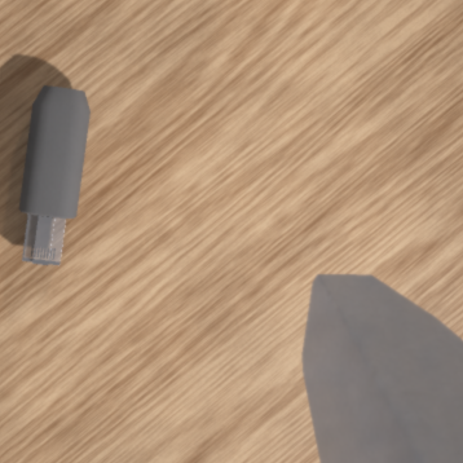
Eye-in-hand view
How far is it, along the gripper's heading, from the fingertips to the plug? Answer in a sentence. The plug is 0.126 meters ahead.
